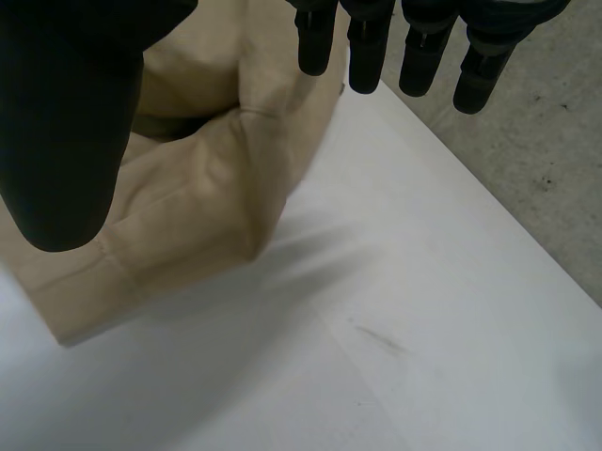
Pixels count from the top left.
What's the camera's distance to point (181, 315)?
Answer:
Roughly 19.3 centimeters
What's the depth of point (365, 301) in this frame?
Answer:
Roughly 27.5 centimeters
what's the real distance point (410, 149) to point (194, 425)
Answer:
Roughly 48.4 centimeters
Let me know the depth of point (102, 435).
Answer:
Roughly 14.8 centimeters
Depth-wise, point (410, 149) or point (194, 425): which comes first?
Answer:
Point (194, 425)
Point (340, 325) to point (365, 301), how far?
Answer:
Roughly 3.8 centimeters
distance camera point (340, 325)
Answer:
Roughly 24.5 centimeters
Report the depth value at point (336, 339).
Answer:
Roughly 23.6 centimeters
